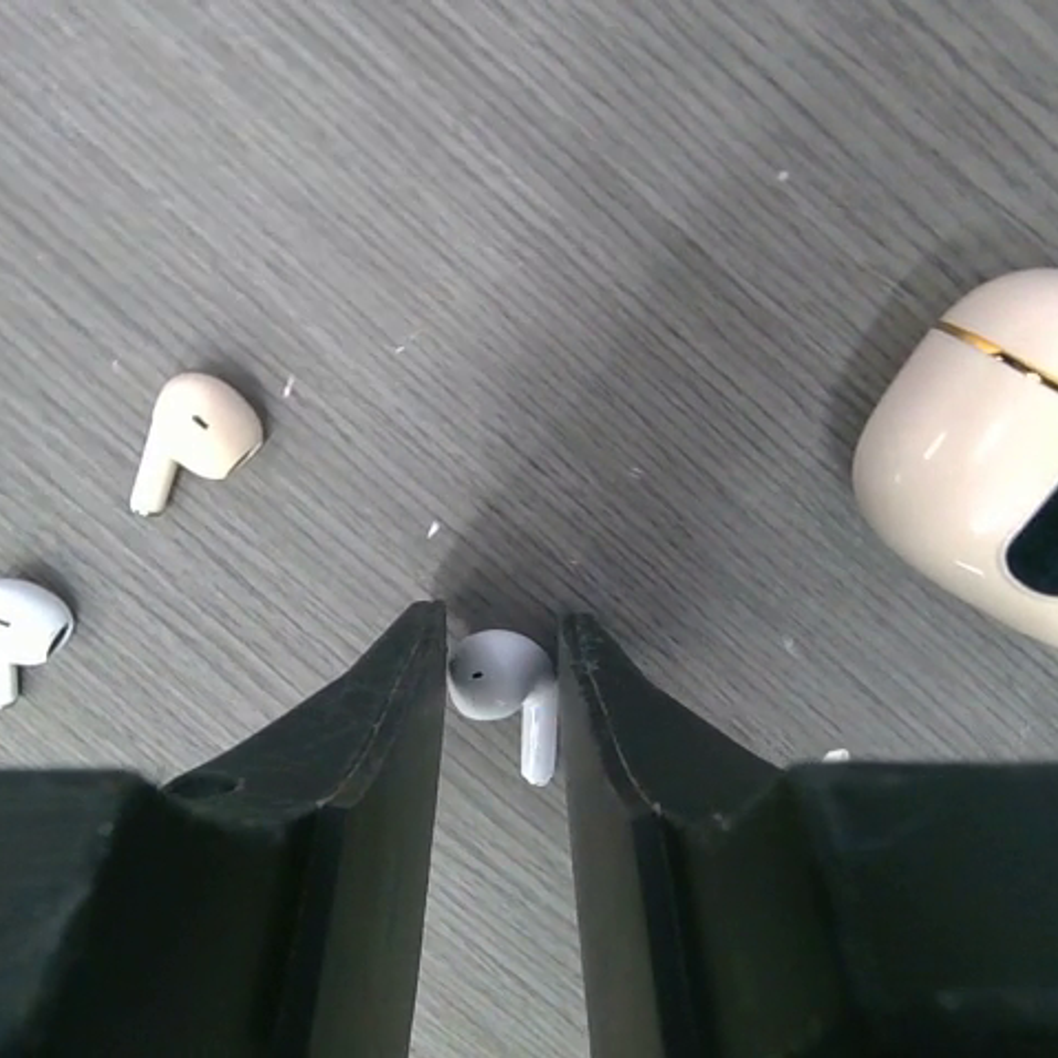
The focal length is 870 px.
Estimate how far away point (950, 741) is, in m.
0.144
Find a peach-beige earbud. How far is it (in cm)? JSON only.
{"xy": [197, 434], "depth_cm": 13.9}
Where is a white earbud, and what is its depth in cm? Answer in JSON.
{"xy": [506, 676], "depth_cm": 14.8}
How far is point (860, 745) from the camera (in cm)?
14.7
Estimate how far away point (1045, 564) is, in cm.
11.1
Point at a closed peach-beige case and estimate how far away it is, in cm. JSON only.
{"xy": [1041, 464], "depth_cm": 10.7}
